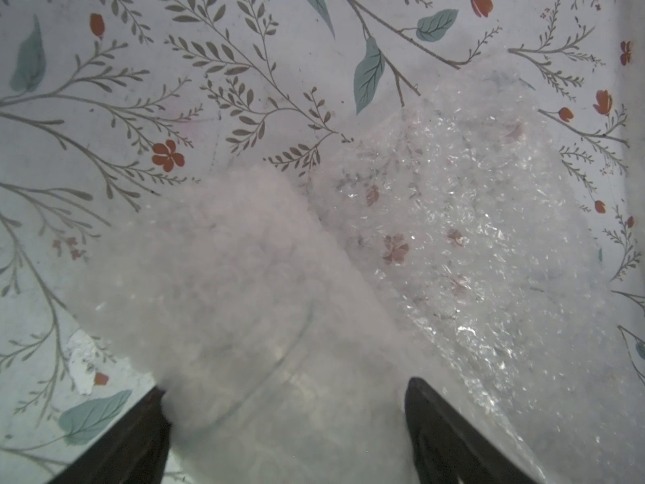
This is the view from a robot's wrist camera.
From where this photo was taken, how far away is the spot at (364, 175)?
Close to 15.0 cm.
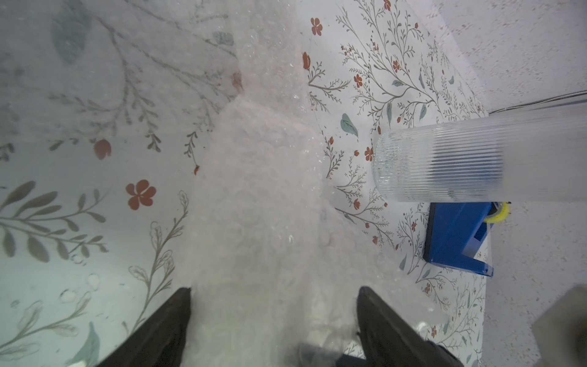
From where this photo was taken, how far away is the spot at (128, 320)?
Close to 12.0 cm.
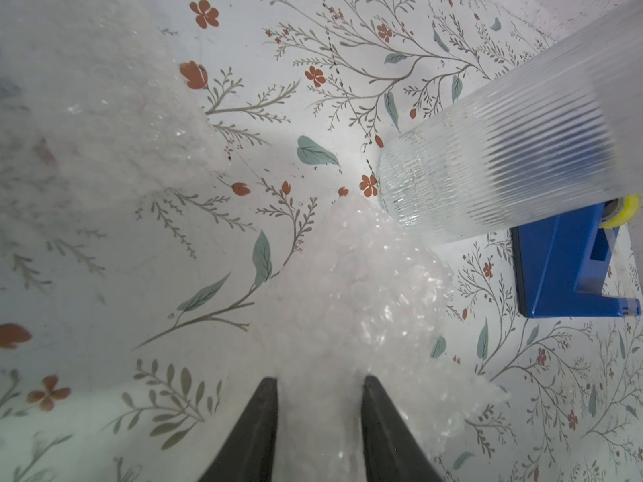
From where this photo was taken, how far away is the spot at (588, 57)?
Close to 10.7 cm.
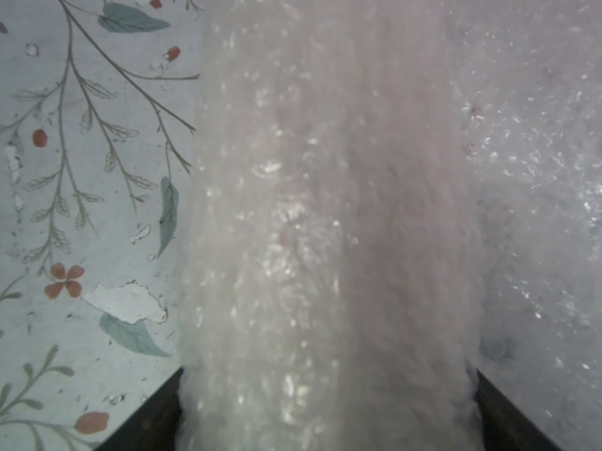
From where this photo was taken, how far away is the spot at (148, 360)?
Close to 12.7 cm.
